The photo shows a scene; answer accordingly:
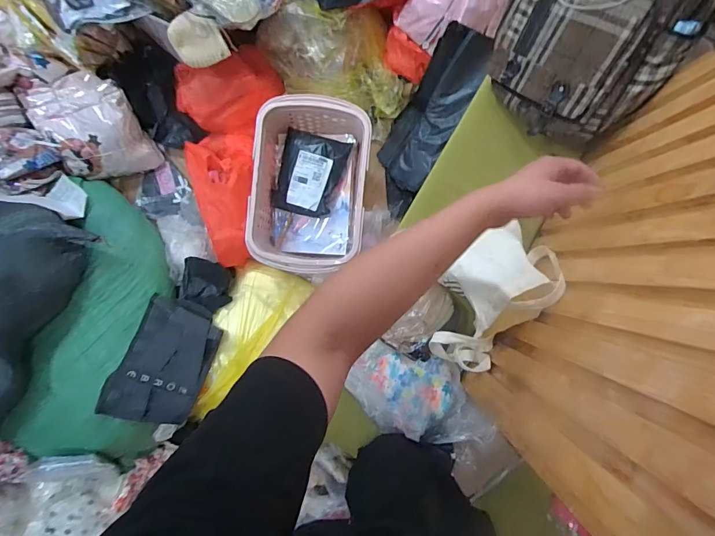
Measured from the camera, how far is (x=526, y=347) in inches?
29.79

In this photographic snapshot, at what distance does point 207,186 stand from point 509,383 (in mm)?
922

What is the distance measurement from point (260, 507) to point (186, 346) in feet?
3.259

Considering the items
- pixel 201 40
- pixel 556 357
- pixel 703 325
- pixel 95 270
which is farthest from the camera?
pixel 95 270

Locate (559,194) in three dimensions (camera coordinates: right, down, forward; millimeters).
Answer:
(218, -79, 446)

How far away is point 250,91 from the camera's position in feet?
3.949

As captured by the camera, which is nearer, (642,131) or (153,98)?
(642,131)

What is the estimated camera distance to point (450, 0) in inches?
42.92

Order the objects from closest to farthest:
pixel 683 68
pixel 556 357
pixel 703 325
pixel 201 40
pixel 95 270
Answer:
pixel 703 325 → pixel 556 357 → pixel 683 68 → pixel 201 40 → pixel 95 270

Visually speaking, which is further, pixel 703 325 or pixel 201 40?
pixel 201 40

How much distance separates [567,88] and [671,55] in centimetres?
16.4

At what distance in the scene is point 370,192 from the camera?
1306mm

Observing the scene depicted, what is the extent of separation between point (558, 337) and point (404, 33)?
0.890 metres

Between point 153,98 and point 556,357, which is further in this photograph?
point 153,98

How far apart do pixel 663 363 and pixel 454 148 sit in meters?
0.667

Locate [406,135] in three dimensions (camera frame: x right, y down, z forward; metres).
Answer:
(0.151, -0.410, 1.275)

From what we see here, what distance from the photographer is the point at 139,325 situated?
1216 millimetres

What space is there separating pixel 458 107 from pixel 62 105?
46.00 inches

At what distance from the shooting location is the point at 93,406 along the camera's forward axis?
1160 mm

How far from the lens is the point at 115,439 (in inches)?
45.91

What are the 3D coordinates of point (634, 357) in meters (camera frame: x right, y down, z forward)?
(0.320, 0.104, 0.477)

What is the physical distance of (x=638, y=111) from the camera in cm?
78.0

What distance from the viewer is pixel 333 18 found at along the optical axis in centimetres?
108.5
